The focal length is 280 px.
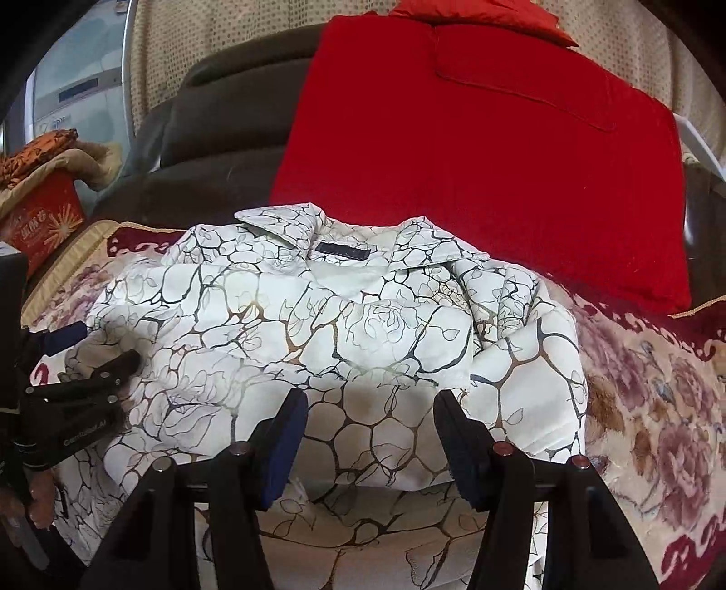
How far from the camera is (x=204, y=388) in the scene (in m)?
0.142

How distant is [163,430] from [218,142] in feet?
1.933

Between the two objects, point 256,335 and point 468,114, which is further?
point 468,114

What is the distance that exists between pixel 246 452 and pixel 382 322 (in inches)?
4.84

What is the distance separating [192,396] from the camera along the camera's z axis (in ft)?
0.453

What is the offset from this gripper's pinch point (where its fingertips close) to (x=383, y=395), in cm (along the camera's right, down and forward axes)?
(0.8, 0.6, 2.1)

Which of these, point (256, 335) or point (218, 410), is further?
point (256, 335)

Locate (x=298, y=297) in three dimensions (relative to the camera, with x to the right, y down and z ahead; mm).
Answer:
(-48, -15, 195)

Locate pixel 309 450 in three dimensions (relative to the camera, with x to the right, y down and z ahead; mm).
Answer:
(-29, 66, 127)

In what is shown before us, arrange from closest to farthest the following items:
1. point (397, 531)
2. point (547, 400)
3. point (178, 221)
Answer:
point (397, 531) → point (547, 400) → point (178, 221)

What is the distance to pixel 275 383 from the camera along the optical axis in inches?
5.84

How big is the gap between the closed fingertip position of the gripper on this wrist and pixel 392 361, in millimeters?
39

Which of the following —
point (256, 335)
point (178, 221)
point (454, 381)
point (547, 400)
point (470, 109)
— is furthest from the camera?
point (178, 221)

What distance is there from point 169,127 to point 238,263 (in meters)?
0.651

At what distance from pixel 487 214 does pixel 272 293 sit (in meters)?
0.328

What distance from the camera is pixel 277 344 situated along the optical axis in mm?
176

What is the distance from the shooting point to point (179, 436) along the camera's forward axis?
11.7cm

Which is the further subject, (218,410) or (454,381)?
(454,381)

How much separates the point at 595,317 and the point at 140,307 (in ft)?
1.625

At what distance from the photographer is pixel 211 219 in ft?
1.451

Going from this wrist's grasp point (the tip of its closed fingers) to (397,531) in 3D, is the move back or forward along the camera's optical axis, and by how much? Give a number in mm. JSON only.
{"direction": "back", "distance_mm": 29}

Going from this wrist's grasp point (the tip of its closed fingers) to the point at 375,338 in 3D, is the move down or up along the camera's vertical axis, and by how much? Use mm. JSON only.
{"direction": "up", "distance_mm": 24}

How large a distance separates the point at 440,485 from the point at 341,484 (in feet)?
0.162

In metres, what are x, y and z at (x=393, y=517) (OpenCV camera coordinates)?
(0.013, 0.094, 0.107)

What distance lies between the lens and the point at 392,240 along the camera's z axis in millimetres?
330

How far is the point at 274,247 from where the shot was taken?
0.910 ft

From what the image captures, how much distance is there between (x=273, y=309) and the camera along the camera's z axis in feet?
0.637
